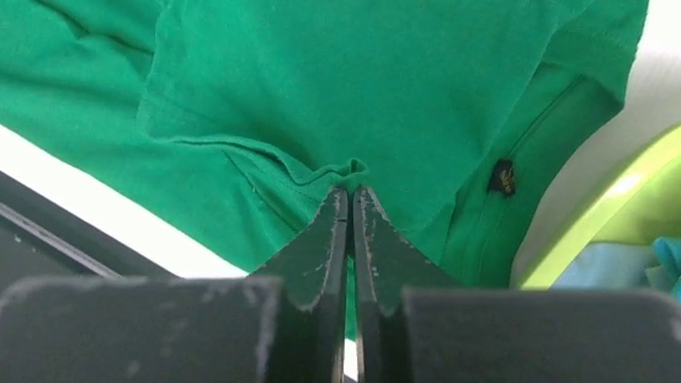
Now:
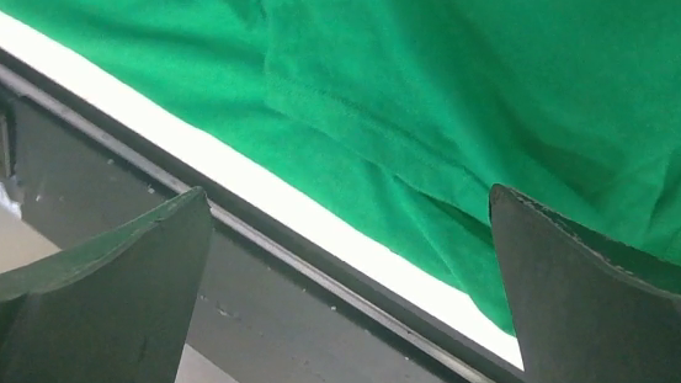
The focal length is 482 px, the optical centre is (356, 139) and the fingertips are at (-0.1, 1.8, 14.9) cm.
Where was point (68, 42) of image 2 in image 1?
out of view
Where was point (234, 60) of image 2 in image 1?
[125, 107]
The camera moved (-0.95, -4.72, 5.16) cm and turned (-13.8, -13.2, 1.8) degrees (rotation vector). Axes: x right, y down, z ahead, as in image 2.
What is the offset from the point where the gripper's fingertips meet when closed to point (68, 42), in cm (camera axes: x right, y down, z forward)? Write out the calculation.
Match in image 1: out of view, so can't triangulate
Depth ≈ 29.7 cm
Right of the camera ≈ -17.9 cm
Down from the camera ≈ -6.1 cm
From the fingertips = (right, down, depth) - fingertips = (-17.9, -6.1, 29.7) - (-0.1, 1.8, 14.9) = (-17.8, -7.9, 14.8) cm
If I closed now, would that point be between the fingertips? no
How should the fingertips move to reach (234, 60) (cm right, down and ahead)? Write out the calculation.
Match in image 1: (125, 107)
Lens distortion: small
Corrected for the turn = (125, 107) rotated by (13.8, 13.2, -1.8) degrees = (241, -1)
Parallax in y = -1 - 60 = -61 px
Pixels from centre = -1 - 139 = -140 px
Depth = (focal length × move down - pixels from centre × move ahead) / parallax = (482 × (-4.72) - (-140) × 5.16) / (-61) = (-2275.04 - (-722.4)) / (-61) = -1552.64 / (-61) = 25.5 cm
Right of the camera = (x - centre x) × depth / focal length = (234 - 356) × 25.5 / 482 = -6.5 cm
Down from the camera = (y - centre y) × depth / focal length = (60 - 139) × 25.5 / 482 = -4.2 cm
From the fingertips = (right, down, depth) - fingertips = (-6.5, -4.2, 25.5) - (-0.1, 1.8, 14.9) = (-6.4, -6.0, 10.6) cm
If I closed now, would that point be between the fingertips? no
